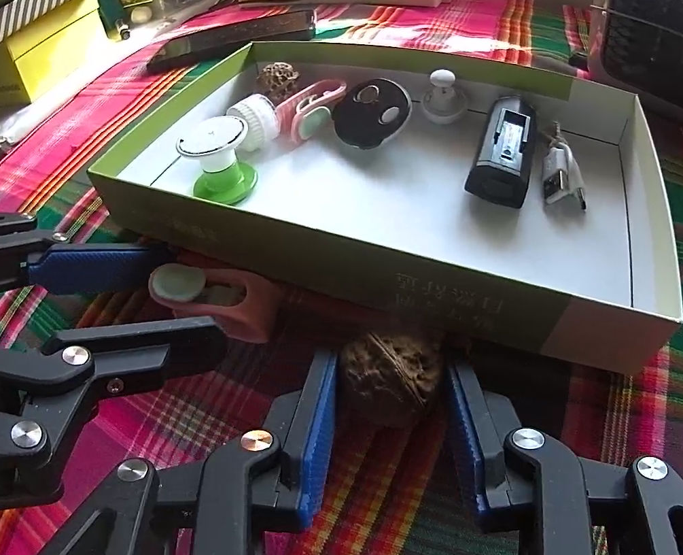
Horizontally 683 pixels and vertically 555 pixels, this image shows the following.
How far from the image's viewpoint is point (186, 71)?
1.038 ft

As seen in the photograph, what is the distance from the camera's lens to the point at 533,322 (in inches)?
4.49

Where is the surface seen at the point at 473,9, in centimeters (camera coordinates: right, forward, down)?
(13.1, 35.6, -27.8)

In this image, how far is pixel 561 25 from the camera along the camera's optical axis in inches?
12.85

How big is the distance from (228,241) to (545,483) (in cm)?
13.1

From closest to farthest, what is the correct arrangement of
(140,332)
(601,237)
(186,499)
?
1. (186,499)
2. (140,332)
3. (601,237)

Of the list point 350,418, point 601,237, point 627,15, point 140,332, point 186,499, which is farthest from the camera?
point 627,15

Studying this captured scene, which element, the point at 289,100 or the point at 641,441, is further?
the point at 289,100

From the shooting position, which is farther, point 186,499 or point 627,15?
point 627,15

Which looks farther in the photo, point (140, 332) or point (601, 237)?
point (601, 237)

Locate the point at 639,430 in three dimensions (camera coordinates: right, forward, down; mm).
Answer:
(97, 106, 53)

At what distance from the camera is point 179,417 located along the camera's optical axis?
0.438 ft

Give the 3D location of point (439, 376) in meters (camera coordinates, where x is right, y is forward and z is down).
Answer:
(0.026, 0.109, 0.027)

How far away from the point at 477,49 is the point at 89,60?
476 millimetres

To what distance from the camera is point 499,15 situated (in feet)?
1.12

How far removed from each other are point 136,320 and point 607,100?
25.1cm

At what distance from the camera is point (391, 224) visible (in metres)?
0.17

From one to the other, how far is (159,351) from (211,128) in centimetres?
11.4

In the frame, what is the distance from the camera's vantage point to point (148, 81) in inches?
12.56

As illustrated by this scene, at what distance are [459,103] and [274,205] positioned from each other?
11.2 cm

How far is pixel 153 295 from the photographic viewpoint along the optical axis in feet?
0.46

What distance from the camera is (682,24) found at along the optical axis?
0.506ft

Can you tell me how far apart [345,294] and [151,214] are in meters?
0.09
